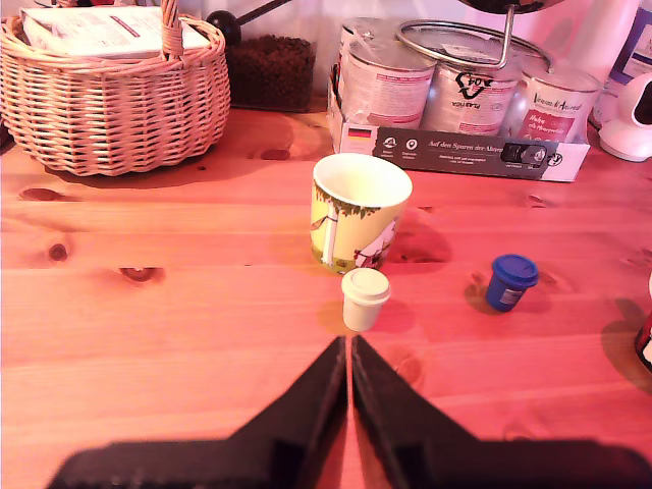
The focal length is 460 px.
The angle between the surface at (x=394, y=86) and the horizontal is 89 deg.
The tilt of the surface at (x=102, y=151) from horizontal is 88 deg.
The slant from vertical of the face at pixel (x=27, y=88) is 12 deg.
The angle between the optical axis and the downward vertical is 50 deg.
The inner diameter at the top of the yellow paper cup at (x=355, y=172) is 7.3 centimeters.
